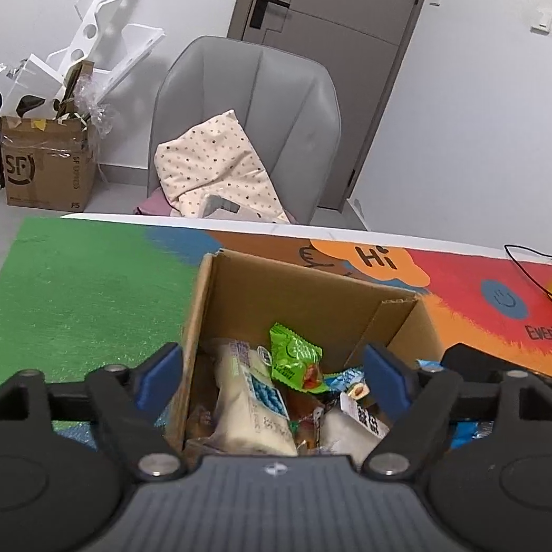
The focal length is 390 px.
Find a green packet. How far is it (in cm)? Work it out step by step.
Position in the image: (297, 359)
Edges: (271, 359), (321, 357)
Apparent size = √((321 − 271)² + (359 − 357)²) = 50 px
Physical size ≈ 3.3 cm
Distance = focal length × physical size / apparent size = 390 × 3.3 / 50 = 25.7 cm
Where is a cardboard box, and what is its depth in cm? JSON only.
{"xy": [241, 292], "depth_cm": 26.4}
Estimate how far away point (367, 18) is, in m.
1.625
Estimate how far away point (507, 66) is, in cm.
112.4
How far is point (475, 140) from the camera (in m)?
1.303
